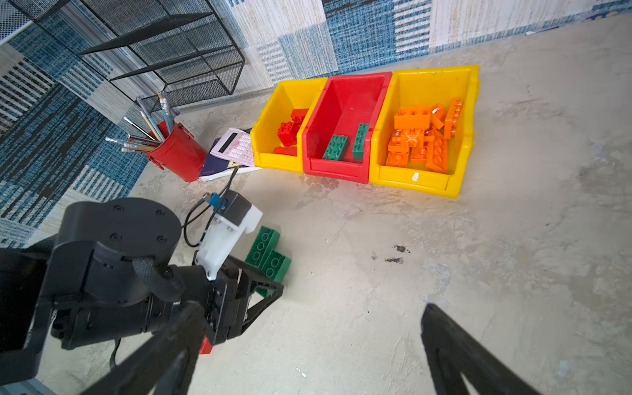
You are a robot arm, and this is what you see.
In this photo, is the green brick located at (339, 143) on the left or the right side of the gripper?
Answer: Right
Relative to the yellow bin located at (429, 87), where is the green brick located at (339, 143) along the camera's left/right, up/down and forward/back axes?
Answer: Left: 13.9 cm / down: 7.4 cm / forward: 5.5 cm
